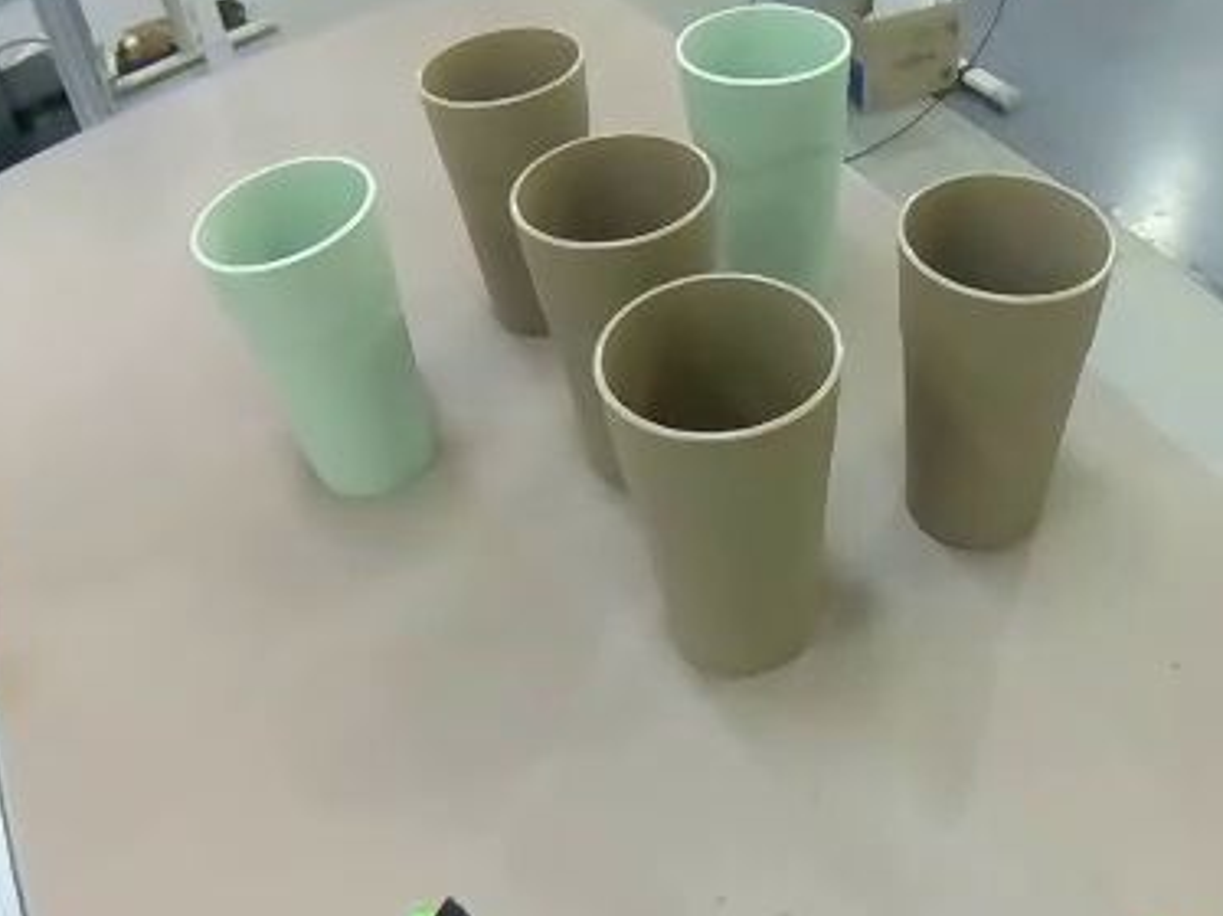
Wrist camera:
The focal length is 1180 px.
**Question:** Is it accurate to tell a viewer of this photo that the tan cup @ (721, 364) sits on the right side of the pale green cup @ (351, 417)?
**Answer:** Yes

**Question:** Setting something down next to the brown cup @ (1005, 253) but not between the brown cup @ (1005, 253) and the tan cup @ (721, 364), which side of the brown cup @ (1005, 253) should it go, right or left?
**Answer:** Right

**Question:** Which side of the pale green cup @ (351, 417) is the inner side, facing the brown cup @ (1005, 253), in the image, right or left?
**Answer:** Right

